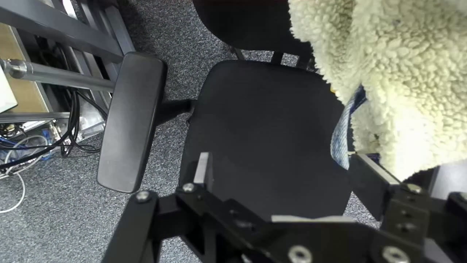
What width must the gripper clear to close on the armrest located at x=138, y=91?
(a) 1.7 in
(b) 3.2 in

b

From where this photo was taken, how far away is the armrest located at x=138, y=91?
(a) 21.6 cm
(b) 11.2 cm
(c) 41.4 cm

c

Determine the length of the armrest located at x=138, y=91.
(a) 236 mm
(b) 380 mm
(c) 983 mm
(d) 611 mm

a

